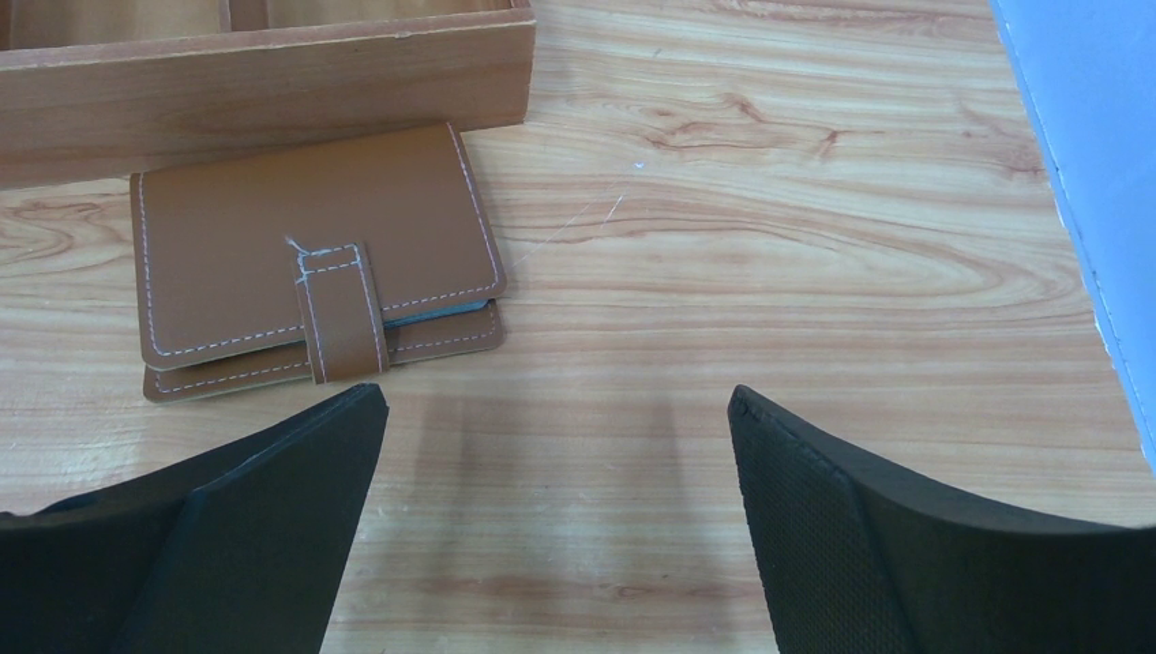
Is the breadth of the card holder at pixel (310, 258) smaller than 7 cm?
no

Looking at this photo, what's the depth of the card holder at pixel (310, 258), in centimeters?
17.5

